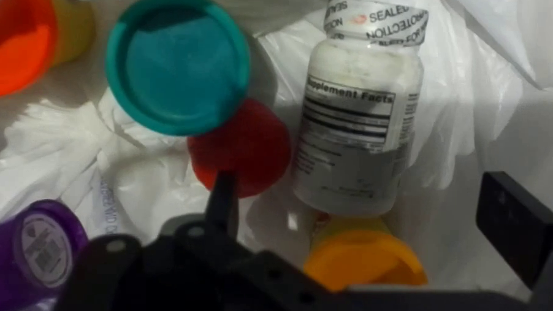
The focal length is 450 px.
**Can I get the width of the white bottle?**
roughly 4.3 centimetres

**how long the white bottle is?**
roughly 8.2 centimetres

